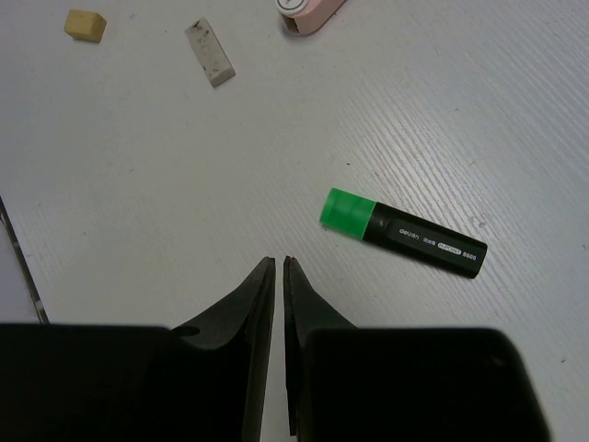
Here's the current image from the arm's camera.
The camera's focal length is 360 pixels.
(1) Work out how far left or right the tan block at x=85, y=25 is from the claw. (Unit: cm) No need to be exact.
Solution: About 19 centimeters left.
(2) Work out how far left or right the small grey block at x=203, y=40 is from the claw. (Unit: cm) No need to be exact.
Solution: About 7 centimeters left.
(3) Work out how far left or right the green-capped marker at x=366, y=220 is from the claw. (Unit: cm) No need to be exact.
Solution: About 5 centimeters right.
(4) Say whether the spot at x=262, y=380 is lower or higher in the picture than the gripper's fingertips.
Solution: In the picture, the spot at x=262, y=380 appears lower than the gripper's fingertips.
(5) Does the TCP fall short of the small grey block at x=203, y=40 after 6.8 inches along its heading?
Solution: Yes.
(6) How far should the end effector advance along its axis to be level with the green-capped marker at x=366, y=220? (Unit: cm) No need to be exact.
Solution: Something like 7 centimeters.
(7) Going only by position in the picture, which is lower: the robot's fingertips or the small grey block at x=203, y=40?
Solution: In the picture, the robot's fingertips appear lower than the small grey block at x=203, y=40.
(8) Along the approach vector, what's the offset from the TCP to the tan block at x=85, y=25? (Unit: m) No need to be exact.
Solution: Still 0.26 meters.
